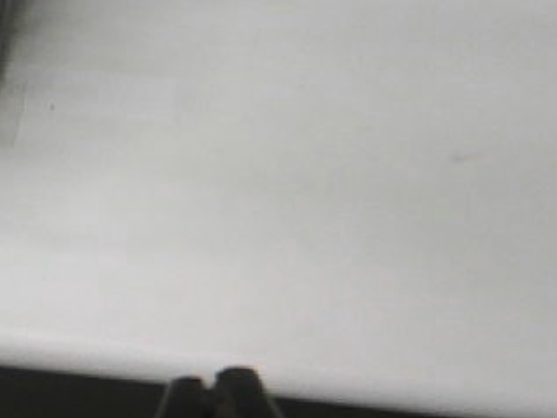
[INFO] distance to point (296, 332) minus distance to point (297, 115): -2.4 in.
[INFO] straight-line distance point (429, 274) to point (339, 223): 1.9 in.
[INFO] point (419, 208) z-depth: 16.8 in.
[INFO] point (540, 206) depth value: 17.2 in.
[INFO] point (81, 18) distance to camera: 18.0 in.
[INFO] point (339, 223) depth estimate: 16.4 in.
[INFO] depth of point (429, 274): 16.1 in.
